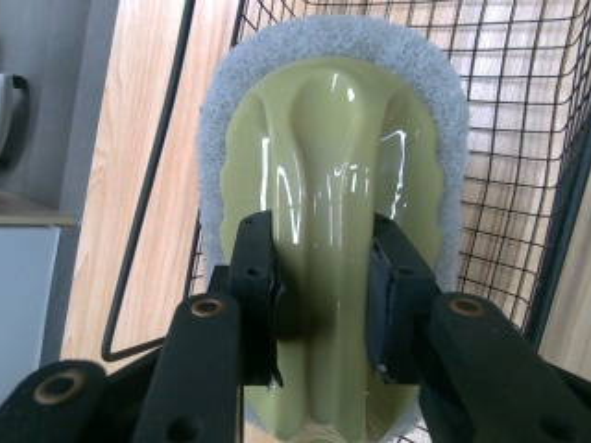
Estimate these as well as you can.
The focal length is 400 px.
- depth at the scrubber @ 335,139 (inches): 3.4
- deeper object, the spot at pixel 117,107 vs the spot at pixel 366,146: spot at pixel 117,107
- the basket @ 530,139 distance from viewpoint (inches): 7.8
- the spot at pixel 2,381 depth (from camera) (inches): 47.6
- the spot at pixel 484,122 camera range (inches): 8.2
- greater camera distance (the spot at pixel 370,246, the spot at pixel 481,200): spot at pixel 481,200
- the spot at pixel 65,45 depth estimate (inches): 56.7
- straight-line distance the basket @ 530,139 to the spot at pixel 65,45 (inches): 66.6
